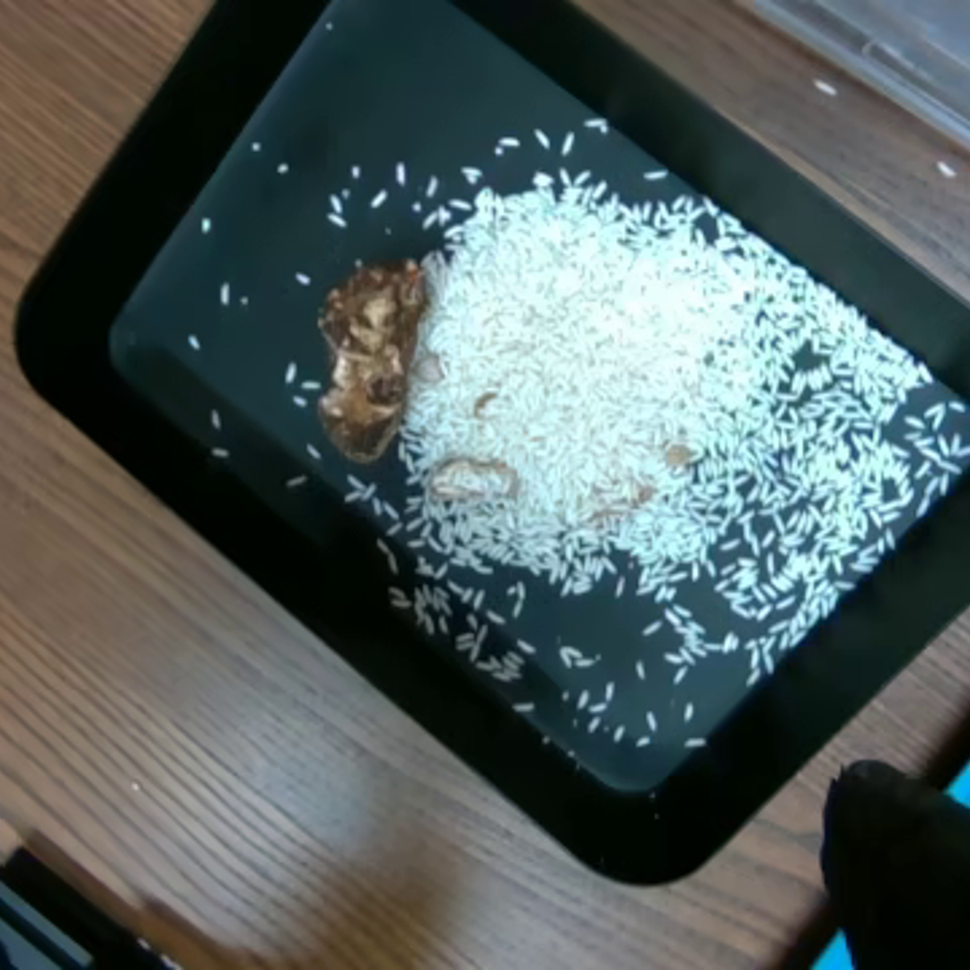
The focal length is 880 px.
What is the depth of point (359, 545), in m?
0.301
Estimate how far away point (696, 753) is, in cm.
28.6
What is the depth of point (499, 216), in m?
0.277
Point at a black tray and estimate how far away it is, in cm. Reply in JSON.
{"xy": [238, 157], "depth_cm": 29.3}
